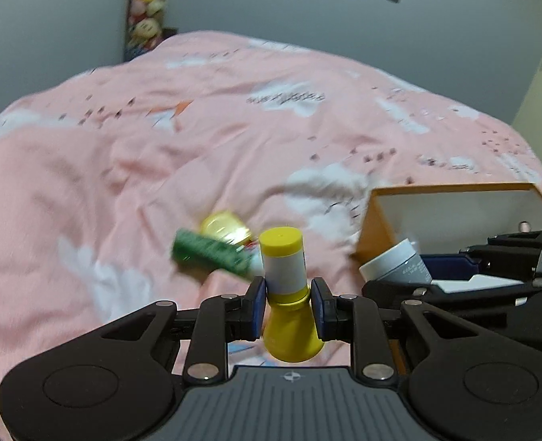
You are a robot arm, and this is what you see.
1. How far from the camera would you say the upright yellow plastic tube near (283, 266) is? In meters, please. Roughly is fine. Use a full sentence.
The z-distance from the camera to the upright yellow plastic tube near (283, 266) is 0.14 m.
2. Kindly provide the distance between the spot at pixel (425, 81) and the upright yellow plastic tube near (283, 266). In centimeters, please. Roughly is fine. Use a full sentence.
Measured point to point, the spot at pixel (425, 81) and the upright yellow plastic tube near (283, 266) are 239 cm apart.
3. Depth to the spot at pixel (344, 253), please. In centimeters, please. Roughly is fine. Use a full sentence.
From where the picture was taken, the spot at pixel (344, 253) is about 36 cm away.
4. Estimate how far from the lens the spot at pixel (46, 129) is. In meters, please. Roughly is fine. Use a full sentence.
The z-distance from the camera to the spot at pixel (46, 129) is 0.25 m.
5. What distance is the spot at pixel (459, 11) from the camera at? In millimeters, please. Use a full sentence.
Along the camera's viewing axis, the spot at pixel (459, 11) is 1468 mm out.
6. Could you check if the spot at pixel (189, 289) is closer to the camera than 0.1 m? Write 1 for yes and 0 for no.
0
